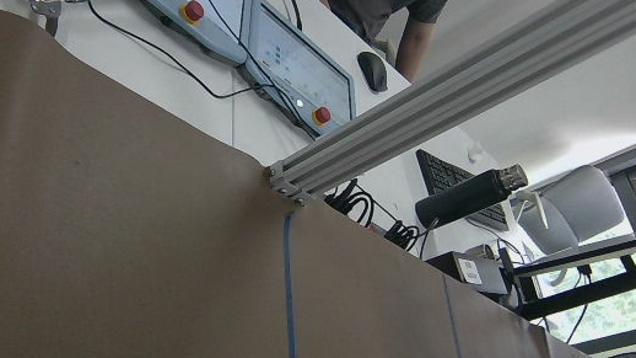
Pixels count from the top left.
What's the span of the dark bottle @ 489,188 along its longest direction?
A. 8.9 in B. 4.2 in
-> A
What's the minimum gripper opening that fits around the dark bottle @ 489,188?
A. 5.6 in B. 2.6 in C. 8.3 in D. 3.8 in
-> B
